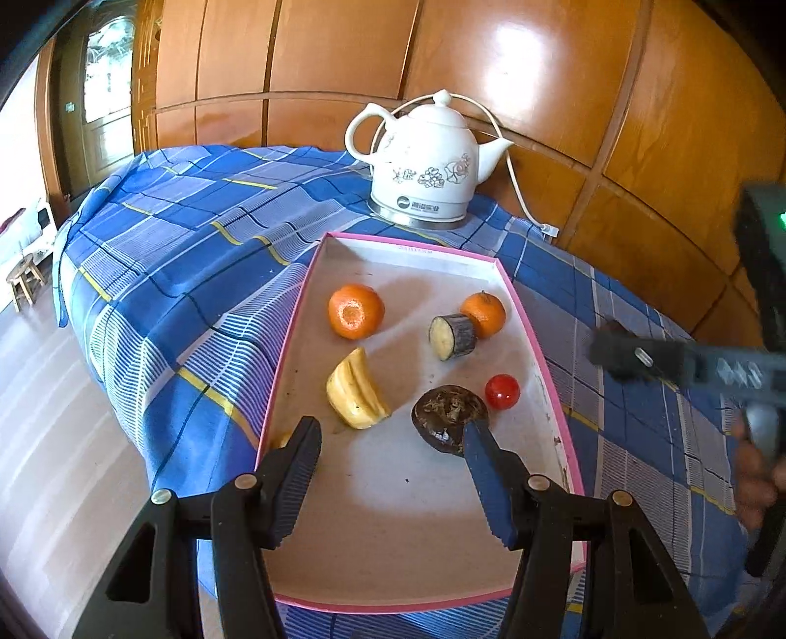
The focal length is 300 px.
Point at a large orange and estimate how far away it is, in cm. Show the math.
Position in the image: (356, 309)
Edges: (327, 311), (384, 311)
Apparent size = 384 - 327 = 57 px
Physical size ≈ 4.1 cm
Depth = focal length · physical size / apparent size = 300 · 4.1 / 57 = 21.6 cm
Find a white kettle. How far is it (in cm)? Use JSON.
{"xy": [430, 162], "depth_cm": 32.7}
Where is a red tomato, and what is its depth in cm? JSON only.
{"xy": [503, 391], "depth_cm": 19.7}
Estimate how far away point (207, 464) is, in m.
0.15
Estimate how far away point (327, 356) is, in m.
0.22
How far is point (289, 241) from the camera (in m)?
0.31
